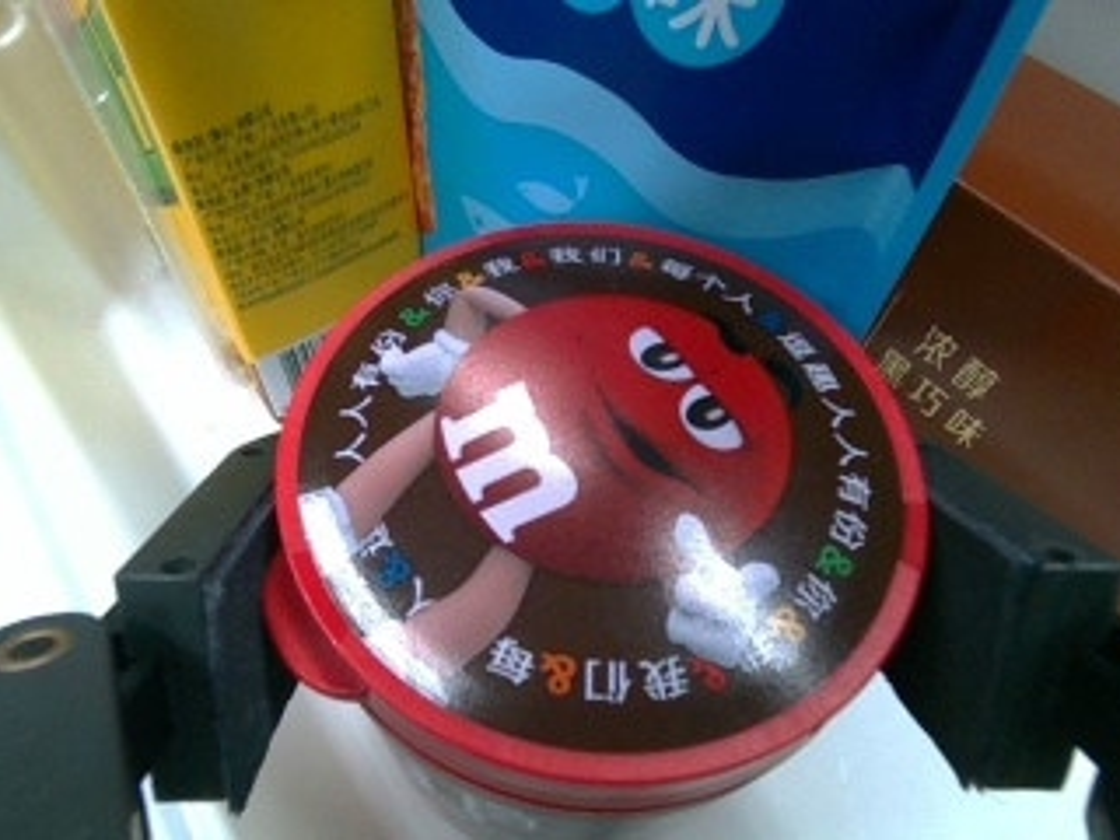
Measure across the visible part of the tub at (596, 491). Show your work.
Physical size ≈ 5.6 cm
Opposite edges: (368, 301), (806, 739)
Apparent size = √((806 - 368)² + (739 - 301)²) = 619 px
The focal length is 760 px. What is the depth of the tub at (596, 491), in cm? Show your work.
Distance from the camera = focal length × physical size / apparent size = 760 × 5.6 / 619 = 6.9 cm
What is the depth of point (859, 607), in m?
0.062
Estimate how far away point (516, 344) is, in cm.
7.5
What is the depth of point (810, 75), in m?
0.077
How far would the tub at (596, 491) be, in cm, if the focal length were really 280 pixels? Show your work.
Distance from the camera = focal length × physical size / apparent size = 280 × 5.6 / 619 = 2.5 cm
